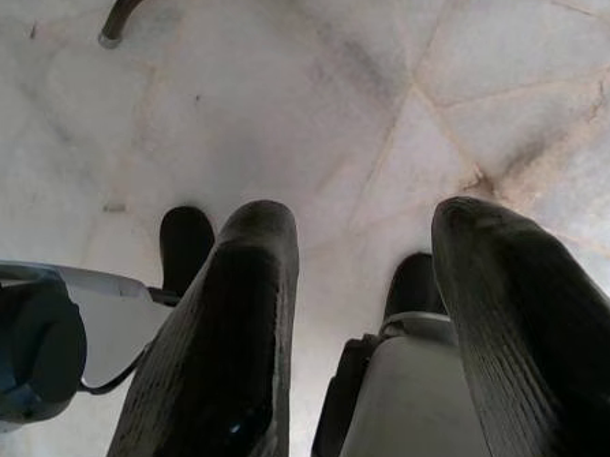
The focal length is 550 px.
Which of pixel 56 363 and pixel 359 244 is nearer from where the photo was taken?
pixel 56 363

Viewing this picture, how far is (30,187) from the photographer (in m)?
0.765

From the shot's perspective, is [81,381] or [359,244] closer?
[81,381]

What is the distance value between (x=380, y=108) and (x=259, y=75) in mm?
159

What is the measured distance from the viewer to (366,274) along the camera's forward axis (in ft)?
2.156

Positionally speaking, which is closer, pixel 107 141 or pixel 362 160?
pixel 362 160

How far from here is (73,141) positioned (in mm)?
749

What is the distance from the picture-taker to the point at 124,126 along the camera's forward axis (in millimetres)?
731

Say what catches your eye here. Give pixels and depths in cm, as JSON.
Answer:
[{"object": "pale tiled floor", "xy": [523, 55], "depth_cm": 61.1}]

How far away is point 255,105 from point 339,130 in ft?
0.369

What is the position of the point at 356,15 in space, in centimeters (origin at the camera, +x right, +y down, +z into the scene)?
(6.3, -26.0, 65.5)

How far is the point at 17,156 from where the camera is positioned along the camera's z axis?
0.770 meters

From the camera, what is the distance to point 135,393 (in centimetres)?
6.6

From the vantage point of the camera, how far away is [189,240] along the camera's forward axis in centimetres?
68.6

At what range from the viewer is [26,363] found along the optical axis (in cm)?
32.0

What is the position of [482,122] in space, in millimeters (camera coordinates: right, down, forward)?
(203, -122, 623)

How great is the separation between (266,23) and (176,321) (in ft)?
2.203
